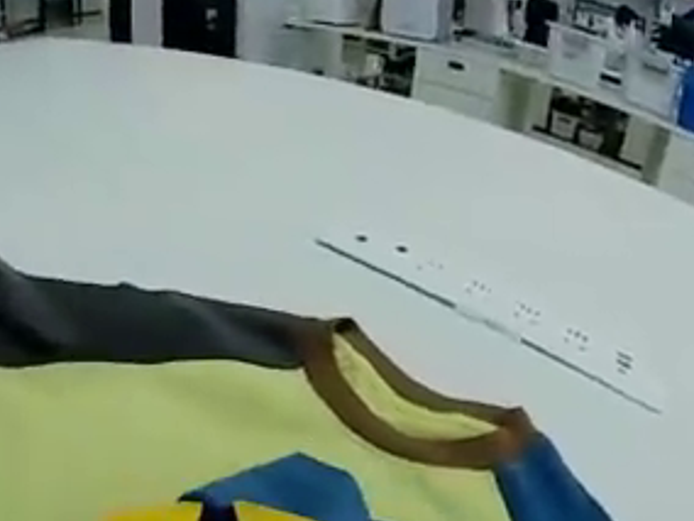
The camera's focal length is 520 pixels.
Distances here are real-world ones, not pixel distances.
From the spot at pixel 59,299, how far is the spot at pixel 426,473?
=> 23.4 centimeters
How far back from the lens is the spot at pixel 365,30?
=> 234.5 centimeters
For this image, is the camera closer to the spot at pixel 15,387 or not, when compared with the spot at pixel 321,192?
=> yes
